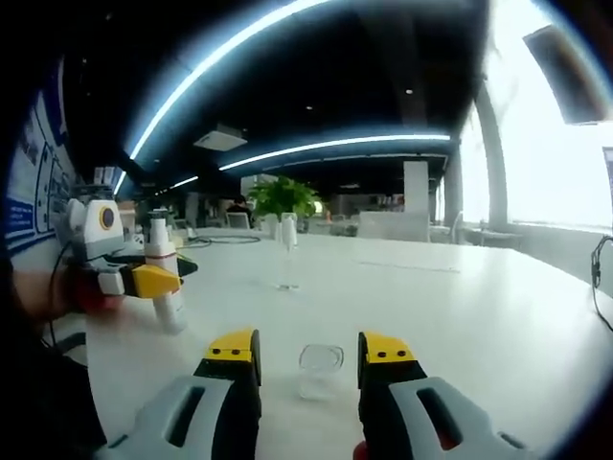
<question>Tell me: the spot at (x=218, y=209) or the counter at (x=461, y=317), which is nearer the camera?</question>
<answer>The counter at (x=461, y=317) is the nearer one.</answer>
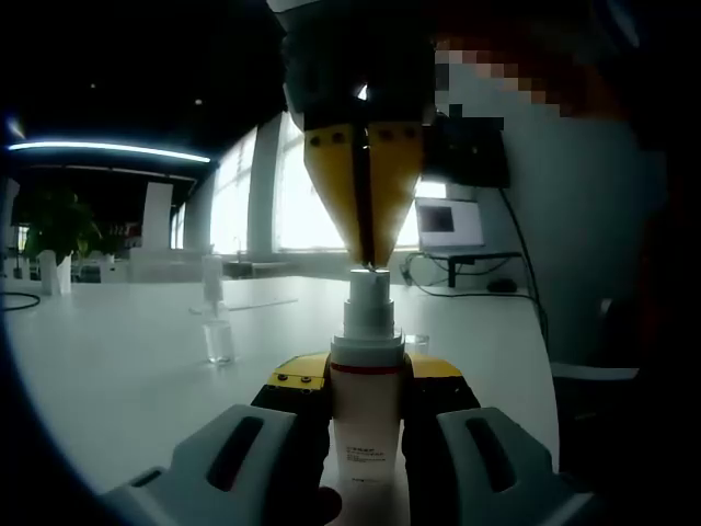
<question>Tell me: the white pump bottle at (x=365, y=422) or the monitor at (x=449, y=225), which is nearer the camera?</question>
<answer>The white pump bottle is the nearer one.</answer>
